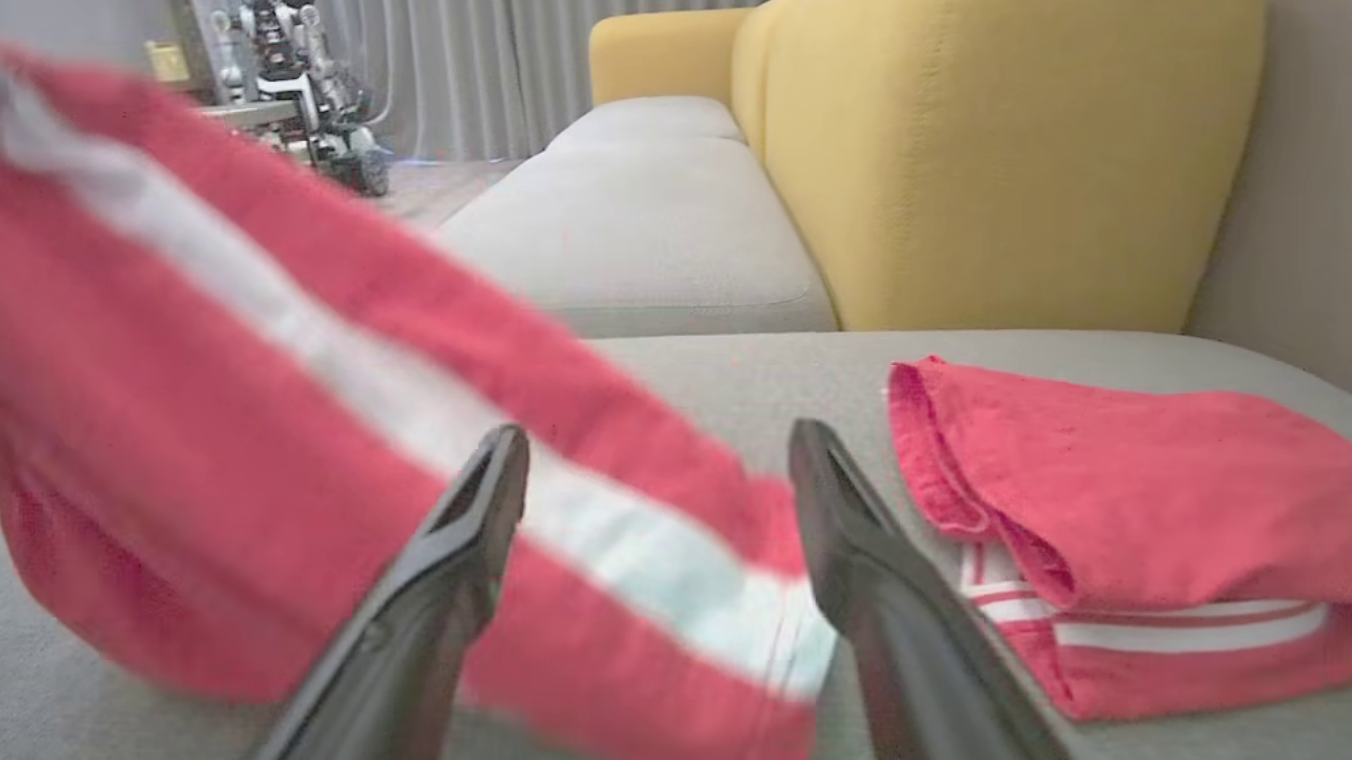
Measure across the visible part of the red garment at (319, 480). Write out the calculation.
True span ≈ 17.1 cm
Opposite edges: (197, 690), (450, 256)
Apparent span = √((450 − 197)² + (690 − 256)²) = 502 px
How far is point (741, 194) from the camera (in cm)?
101.4
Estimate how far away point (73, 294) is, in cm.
17.3
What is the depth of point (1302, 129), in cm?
49.5
